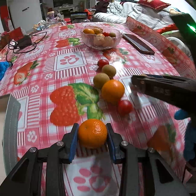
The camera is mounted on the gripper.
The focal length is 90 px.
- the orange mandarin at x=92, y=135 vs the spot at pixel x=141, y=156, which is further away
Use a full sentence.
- Of the orange mandarin at x=92, y=135 and the spot at pixel x=141, y=156, the more remote from the camera is the orange mandarin at x=92, y=135.
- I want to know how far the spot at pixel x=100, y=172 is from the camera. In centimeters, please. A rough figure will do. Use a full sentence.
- The range from the camera to the spot at pixel x=100, y=172 is 9 cm.
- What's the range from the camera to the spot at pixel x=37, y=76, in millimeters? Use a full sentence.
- The distance between the lens and the spot at pixel x=37, y=76 is 169 mm.
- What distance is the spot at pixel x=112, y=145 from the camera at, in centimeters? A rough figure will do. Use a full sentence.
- From the viewpoint of this photo, the spot at pixel x=112, y=145 is 7 cm away.
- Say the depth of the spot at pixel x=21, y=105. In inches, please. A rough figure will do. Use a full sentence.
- The z-distance from the camera to the spot at pixel x=21, y=105 is 5 in.
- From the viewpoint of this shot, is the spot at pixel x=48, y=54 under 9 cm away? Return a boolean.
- False
